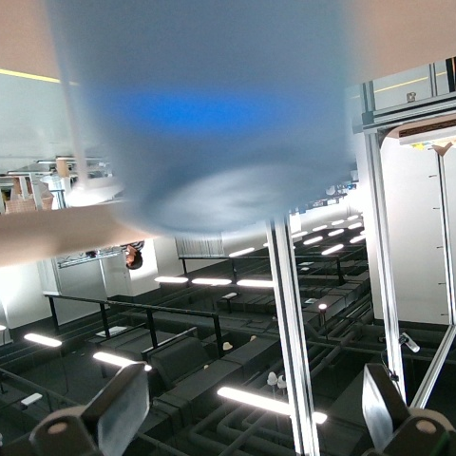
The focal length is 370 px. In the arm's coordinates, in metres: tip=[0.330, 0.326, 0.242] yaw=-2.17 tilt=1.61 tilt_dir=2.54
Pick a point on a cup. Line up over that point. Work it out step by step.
Cup: pixel (212, 114)
Where the gripper would land: (202, 21)
Offset right in the picture: about 0.000 m
Offset up in the picture: about 0.017 m (as if seen from straight overhead; perspective puts the point's pixel below the landing spot)
Picture right, in the arm's axes = (cos(yaw), sin(yaw)) = (cos(-2.17), sin(-2.17)) = (-0.564, -0.826)
Picture up, in the arm's axes = (-sin(yaw), cos(yaw)) = (0.826, -0.564)
Move = offset right * picture right + offset up * picture up = 0.000 * (-0.564, -0.826) + 0.017 * (0.826, -0.564) = (0.014, -0.010) m
New position = tip + move = (0.330, 0.326) + (0.014, -0.010) = (0.344, 0.316) m
Distance to move = sqrt(0.014^2 + (-0.010)^2) = 0.017 m
Lined up before the move (within 0.02 m)? 0.017 < 0.02, so yes
